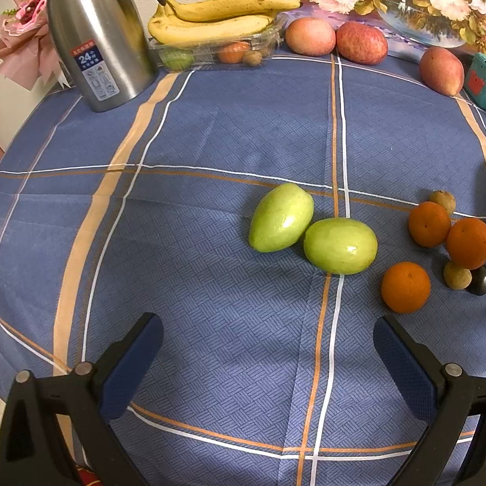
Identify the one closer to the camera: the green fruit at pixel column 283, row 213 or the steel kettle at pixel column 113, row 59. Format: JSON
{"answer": "green fruit"}
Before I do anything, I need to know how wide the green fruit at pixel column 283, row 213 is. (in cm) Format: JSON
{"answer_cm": 4}
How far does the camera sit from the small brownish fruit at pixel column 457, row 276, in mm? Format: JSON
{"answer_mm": 159}
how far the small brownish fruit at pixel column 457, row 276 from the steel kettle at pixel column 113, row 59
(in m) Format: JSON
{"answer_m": 0.44}
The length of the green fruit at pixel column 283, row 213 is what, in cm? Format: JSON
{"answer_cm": 5}
